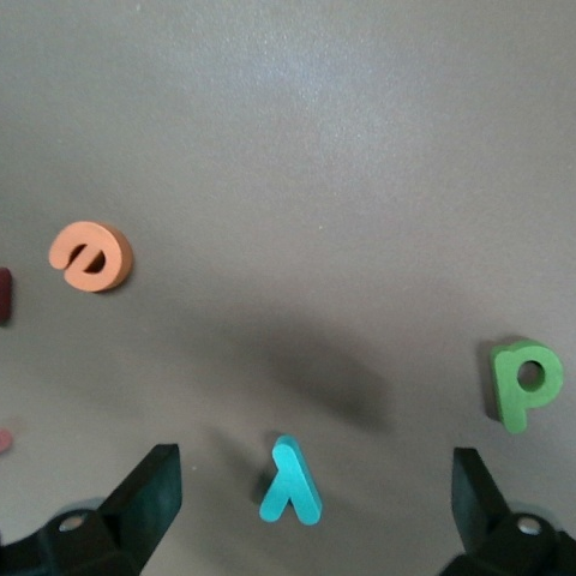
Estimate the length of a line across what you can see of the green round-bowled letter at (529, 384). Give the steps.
Actual span ≈ 2.4 cm
Endpoints: (496, 389), (562, 381)
Span in the image = √((562 − 496)² + (389 − 381)²) = 66 px
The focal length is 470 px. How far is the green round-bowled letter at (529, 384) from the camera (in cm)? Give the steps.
Depth = focal length × actual span / span in the image = 470 × 2.4 / 66 = 17.1 cm
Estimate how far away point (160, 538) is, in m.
0.134
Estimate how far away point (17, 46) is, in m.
0.167
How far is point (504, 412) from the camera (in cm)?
17.2
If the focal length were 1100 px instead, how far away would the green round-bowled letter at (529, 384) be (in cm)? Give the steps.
Depth = focal length × actual span / span in the image = 1100 × 2.4 / 66 = 40.0 cm
